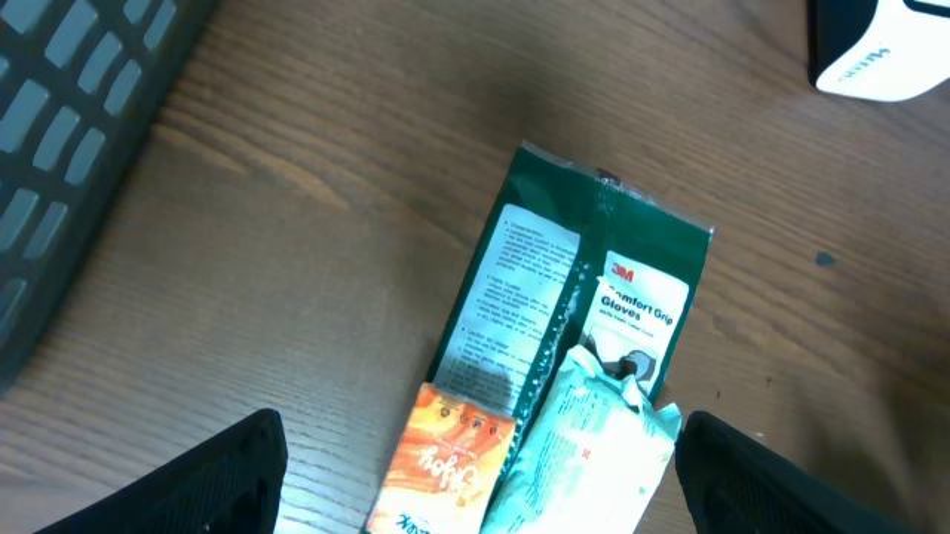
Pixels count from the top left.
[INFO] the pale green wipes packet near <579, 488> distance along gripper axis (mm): 100
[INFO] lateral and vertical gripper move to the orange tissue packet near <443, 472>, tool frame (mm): left: 16 / down: 118
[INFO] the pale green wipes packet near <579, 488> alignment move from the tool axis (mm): right: 52 / down: 137
